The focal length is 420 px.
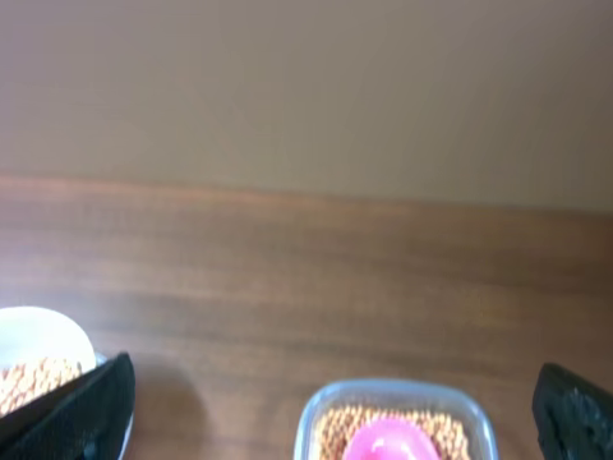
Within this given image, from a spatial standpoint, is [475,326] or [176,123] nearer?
[475,326]

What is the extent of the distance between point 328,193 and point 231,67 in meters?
0.219

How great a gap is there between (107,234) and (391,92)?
40.2cm

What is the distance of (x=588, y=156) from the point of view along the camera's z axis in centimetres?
49.7

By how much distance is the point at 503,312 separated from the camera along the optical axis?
1.555ft

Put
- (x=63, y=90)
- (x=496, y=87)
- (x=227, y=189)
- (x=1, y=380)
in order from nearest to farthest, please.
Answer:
1. (x=1, y=380)
2. (x=496, y=87)
3. (x=63, y=90)
4. (x=227, y=189)

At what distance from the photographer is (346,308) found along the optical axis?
0.483m

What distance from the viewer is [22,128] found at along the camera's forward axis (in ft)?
1.847

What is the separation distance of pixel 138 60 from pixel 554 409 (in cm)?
50.3

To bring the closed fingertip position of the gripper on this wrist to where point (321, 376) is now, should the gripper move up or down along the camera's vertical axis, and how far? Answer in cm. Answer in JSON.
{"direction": "down", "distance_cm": 11.8}

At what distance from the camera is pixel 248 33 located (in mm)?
428

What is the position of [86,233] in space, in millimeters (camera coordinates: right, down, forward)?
(-287, 4, 562)

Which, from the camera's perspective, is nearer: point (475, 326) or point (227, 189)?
point (475, 326)

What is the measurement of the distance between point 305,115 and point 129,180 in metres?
0.291

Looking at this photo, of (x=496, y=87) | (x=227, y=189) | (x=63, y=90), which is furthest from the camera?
(x=227, y=189)

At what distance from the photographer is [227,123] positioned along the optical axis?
1.707 feet

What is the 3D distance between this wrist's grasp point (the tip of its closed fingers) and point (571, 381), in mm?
49

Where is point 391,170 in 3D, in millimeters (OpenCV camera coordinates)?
(115, -80, 551)

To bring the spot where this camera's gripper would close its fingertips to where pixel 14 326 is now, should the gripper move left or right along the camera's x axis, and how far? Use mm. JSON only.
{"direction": "left", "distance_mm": 264}

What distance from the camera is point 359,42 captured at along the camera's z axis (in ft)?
1.380

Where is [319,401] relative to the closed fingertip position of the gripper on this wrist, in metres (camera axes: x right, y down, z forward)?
(0.005, 0.110, 0.253)

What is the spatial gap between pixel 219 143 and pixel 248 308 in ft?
0.714

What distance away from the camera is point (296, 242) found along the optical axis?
546 mm

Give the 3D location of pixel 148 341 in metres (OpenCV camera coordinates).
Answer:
(-0.171, 0.122, 0.463)

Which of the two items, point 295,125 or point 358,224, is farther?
point 358,224

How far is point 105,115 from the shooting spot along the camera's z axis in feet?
1.742

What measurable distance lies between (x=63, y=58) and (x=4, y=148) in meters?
0.206
